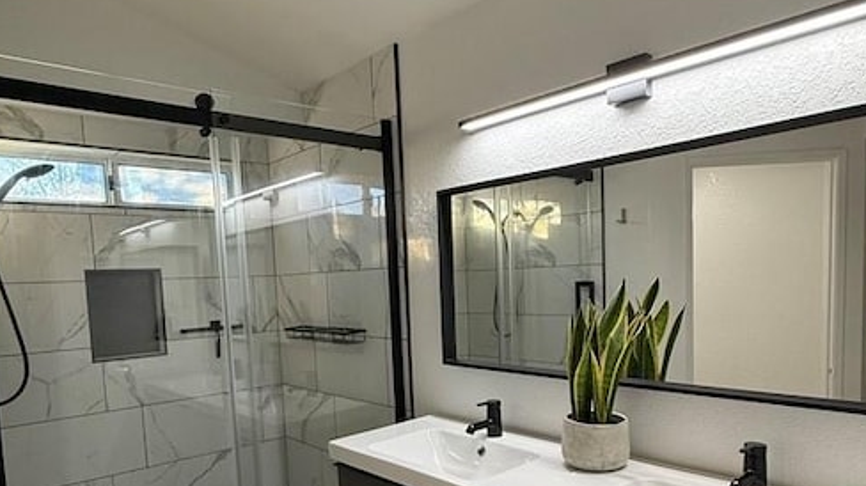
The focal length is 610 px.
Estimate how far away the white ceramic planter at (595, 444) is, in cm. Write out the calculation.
Endpoints: (560, 443), (630, 443)
True size ≈ 18.8 cm
Apparent size = 630 - 560 = 70 px
Depth = focal length × true size / apparent size = 610 × 18.8 / 70 = 163.8 cm
